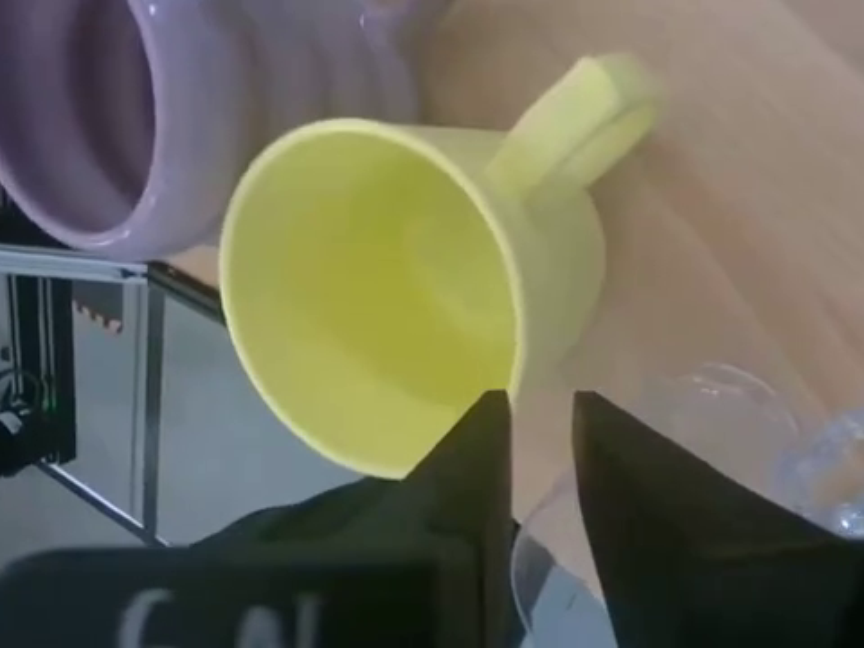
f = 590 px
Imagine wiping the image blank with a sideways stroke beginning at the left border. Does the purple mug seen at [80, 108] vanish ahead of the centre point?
yes
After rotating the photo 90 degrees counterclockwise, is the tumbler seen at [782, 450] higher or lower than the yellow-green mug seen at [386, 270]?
higher
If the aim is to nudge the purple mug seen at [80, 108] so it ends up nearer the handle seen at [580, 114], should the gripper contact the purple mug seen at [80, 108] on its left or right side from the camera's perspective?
left
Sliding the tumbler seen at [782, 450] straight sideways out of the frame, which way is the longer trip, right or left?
left
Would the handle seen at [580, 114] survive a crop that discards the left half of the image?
yes
